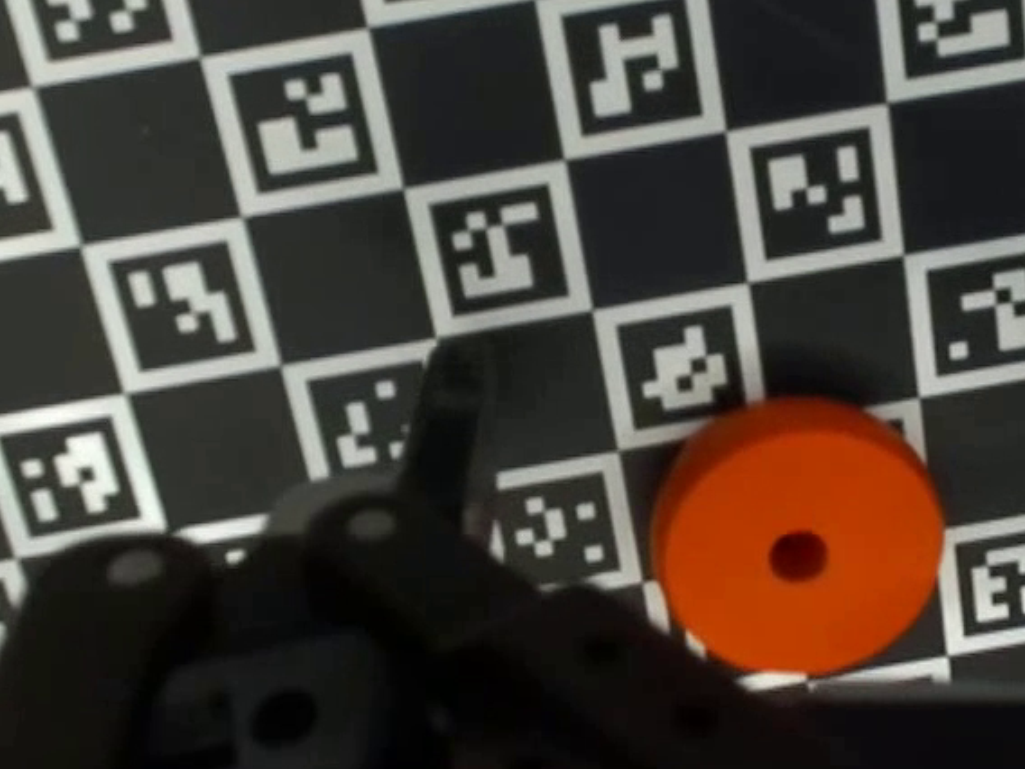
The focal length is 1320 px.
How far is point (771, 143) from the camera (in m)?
0.162
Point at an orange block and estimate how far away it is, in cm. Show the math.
Position in the image: (796, 481)
Opposite edges: (697, 429), (898, 639)
Apparent span = √((898 − 697)² + (639 − 429)²) = 291 px
Actual span ≈ 3.8 cm
Distance from the camera = focal length × actual span / apparent span = 1320 × 3.8 / 291 = 17.2 cm
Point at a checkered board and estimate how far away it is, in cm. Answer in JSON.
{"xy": [654, 210], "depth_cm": 16.4}
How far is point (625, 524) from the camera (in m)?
0.176
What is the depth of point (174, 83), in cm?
15.6
